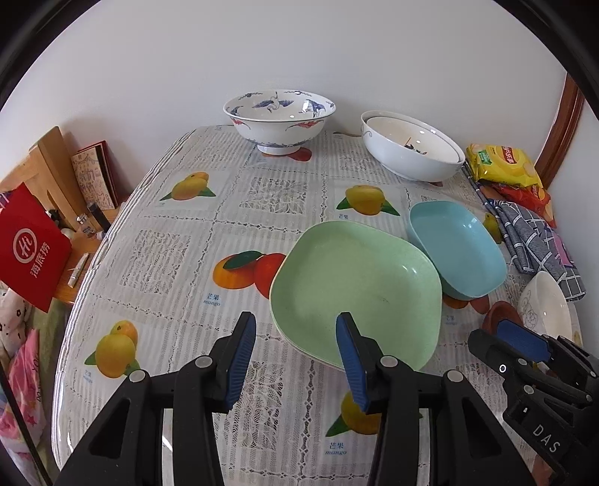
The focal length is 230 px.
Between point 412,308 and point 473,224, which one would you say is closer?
point 412,308

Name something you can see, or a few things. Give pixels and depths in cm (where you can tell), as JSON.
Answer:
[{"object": "blue-patterned bowl", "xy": [279, 120]}, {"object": "red bag", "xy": [30, 247]}, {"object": "green plate", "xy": [355, 288], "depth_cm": 20.9}, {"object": "blue plate", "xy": [456, 247], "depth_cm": 25.2}]

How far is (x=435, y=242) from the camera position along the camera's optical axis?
25.2 centimetres

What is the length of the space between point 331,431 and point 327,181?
296 millimetres

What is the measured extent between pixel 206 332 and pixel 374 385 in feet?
0.529

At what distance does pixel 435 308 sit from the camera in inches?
6.79

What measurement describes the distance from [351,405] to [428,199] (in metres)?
0.293

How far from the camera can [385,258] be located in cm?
22.2

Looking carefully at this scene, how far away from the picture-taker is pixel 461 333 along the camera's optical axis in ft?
0.625

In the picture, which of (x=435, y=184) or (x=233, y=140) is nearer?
(x=435, y=184)

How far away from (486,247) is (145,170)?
77.7 cm

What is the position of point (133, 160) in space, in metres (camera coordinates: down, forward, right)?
(-0.280, 0.484, -0.455)

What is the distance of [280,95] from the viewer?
35.8 cm

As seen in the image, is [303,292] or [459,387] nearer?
[459,387]

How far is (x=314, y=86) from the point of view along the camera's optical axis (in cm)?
35.8

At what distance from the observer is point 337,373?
0.569ft

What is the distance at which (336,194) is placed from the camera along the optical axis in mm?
290

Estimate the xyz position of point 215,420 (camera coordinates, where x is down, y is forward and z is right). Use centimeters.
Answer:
(12.9, 14.5, -6.5)
